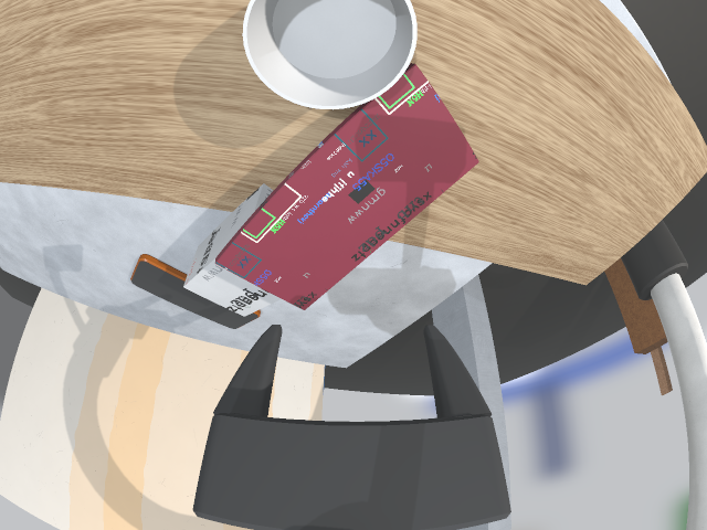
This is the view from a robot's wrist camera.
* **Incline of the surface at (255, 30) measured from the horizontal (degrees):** 85°
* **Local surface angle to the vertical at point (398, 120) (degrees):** 70°
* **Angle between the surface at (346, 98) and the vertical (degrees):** 4°
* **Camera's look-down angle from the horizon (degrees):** 36°
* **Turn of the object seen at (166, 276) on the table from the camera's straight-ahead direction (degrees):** 43°
